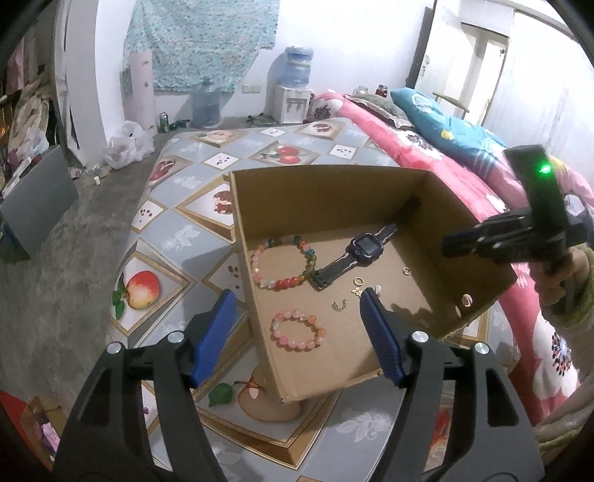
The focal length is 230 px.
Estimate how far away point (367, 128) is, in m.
0.657
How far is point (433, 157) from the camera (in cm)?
58.7
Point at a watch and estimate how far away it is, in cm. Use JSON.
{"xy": [366, 248], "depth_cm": 30.9}
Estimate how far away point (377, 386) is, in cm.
19.6
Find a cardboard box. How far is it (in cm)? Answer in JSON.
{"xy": [326, 204], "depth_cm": 30.3}
